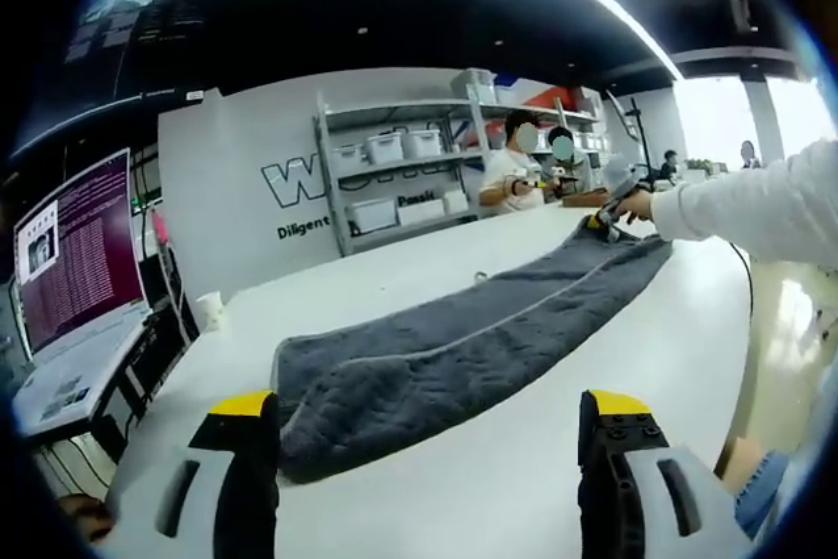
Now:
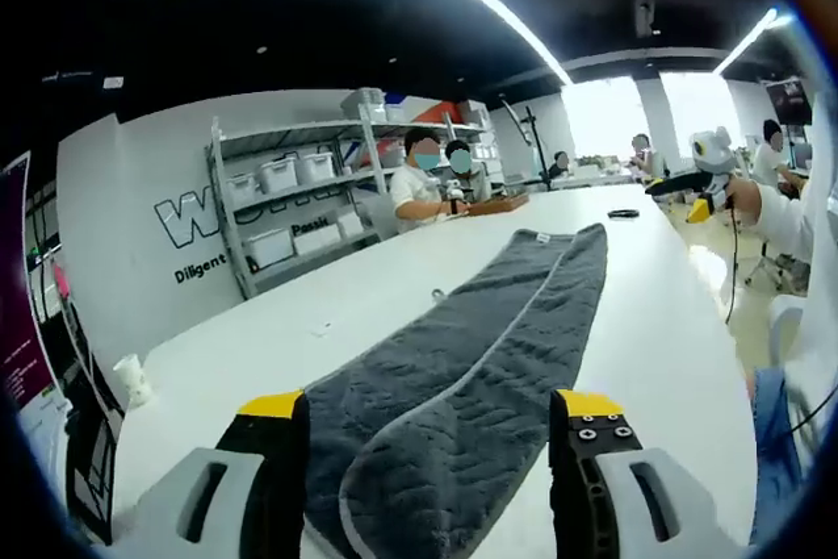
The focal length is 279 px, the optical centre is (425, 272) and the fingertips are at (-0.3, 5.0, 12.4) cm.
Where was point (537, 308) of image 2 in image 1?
[547, 306]
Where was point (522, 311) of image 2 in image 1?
[532, 306]
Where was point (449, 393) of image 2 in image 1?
[415, 357]
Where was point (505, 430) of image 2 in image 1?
[429, 398]
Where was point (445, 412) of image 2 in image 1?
[400, 368]
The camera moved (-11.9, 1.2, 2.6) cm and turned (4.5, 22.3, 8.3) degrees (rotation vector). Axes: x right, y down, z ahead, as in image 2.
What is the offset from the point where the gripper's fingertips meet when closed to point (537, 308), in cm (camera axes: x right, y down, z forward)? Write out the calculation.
Match in image 1: (547, 306)
Lens distortion: small
Without the rotation = (547, 306) rotated by (-4.5, -22.3, -8.3) degrees = (437, 316)
Disparity in x = 437 - 537 = -100 px
Pixels from centre = 437 - 425 = 12 px
Depth = (focal length * move right - pixels from centre * move ahead) / disparity = (279 * (-11.9) - 12 * 2.6) / (-100) = (-3320.1 - 31.2) / (-100) = -3351.3 / (-100) = 33.5 cm
Right of the camera ≈ 14.4 cm
Down from the camera ≈ 4.6 cm
Offset = (right, down, depth) - fingertips = (14.4, 4.6, 33.5) - (-0.3, 5.0, 12.4) = (14.7, -0.4, 21.1) cm
Is that point where the fingertips would close? no
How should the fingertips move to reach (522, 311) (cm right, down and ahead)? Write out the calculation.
Match in image 1: (532, 306)
Lens distortion: small
Without the rotation = (532, 306) rotated by (-4.5, -22.3, -8.3) degrees = (424, 318)
Disparity in x = 424 - 522 = -98 px
Pixels from centre = 424 - 425 = -1 px
Depth = (focal length * move right - pixels from centre * move ahead) / disparity = (279 * (-11.9) - (-1) * 2.6) / (-98) = (-3320.1 - (-2.6)) / (-98) = -3317.5 / (-98) = 33.9 cm
Right of the camera ≈ 12.3 cm
Down from the camera ≈ 4.9 cm
Offset = (right, down, depth) - fingertips = (12.3, 4.9, 33.9) - (-0.3, 5.0, 12.4) = (12.6, -0.1, 21.5) cm
Is that point where the fingertips would close? no
